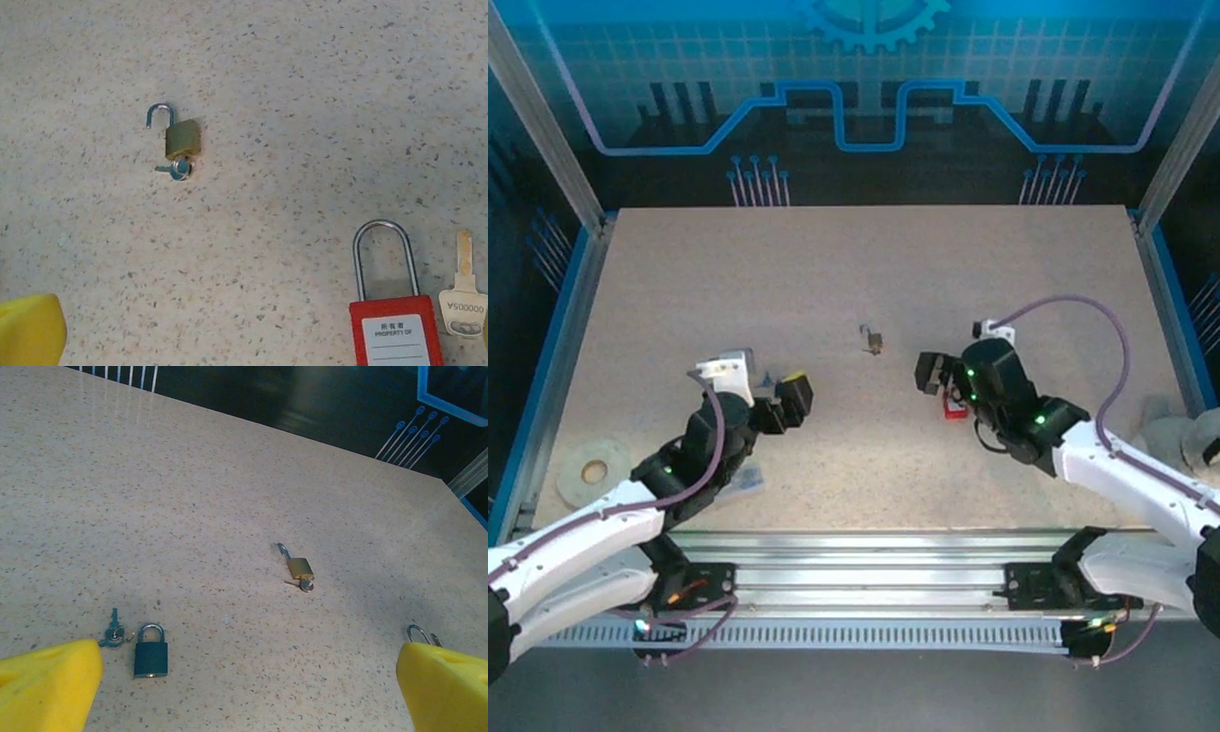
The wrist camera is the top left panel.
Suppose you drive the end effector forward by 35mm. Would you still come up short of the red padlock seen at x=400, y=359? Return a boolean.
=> true
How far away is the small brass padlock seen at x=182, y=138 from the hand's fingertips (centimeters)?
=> It's 22.0cm.
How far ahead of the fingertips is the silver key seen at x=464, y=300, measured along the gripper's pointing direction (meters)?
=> 0.086m along the approach axis.
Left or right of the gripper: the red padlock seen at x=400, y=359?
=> Easy: right.
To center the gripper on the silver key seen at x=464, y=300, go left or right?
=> The answer is right.
